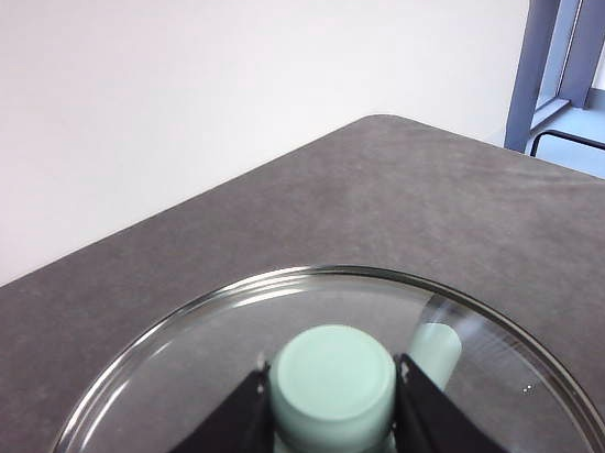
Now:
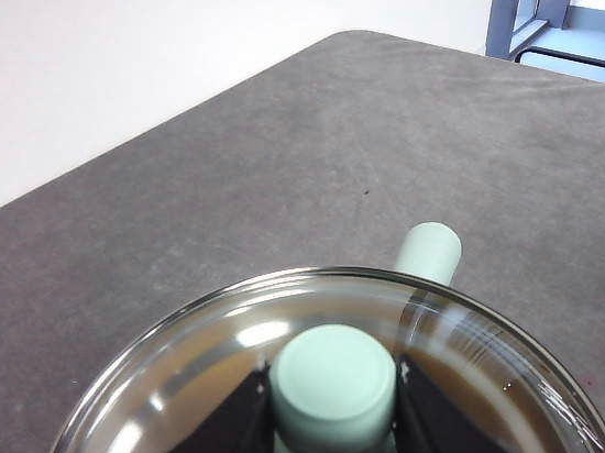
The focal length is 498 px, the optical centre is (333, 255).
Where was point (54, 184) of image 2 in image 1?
[108, 240]
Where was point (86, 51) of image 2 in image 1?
[150, 128]
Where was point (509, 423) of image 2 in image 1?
out of view
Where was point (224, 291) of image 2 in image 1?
moved
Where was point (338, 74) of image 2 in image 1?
[366, 155]
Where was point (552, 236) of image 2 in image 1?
[553, 326]
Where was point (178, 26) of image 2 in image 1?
[230, 110]
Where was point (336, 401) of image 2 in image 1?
moved
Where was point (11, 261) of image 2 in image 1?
[66, 309]
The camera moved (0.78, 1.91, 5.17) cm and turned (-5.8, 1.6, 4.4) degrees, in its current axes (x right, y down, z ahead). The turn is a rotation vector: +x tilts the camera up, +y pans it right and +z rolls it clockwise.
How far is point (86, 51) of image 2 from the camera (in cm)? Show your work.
Same point in image 1: (150, 128)
Lens distortion: small
Corrected for the turn = (150, 128) rotated by (5.8, -1.6, -4.4) degrees = (117, 87)
Disparity in y = 87 - 51 = 36 px
Pixels from centre = 87 - 255 = -168 px
Depth = (focal length * move down - pixels from centre * move ahead) / disparity = (498 * 1.91 - (-168) * 5.17) / 36 = (951.18 - (-868.56)) / 36 = 1819.74 / 36 = 50.5 cm
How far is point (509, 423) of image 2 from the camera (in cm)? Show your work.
Same point in image 1: out of view, so can't triangulate
Depth by eye ~ 16.3 cm
